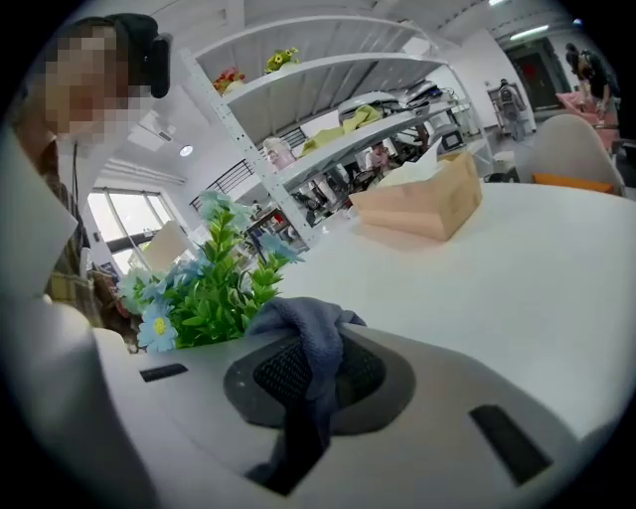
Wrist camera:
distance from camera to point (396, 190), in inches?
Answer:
Roughly 7.6in from the viewpoint.
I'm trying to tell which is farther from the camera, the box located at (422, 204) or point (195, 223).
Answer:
Point (195, 223) sits farther back.
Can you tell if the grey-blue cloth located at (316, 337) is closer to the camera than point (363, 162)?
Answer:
Yes
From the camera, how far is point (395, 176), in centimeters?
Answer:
Roughly 22.3cm.
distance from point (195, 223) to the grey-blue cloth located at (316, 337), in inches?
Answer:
Best guess: 296.3in.
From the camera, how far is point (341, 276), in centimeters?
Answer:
Roughly 25.0cm from the viewpoint.
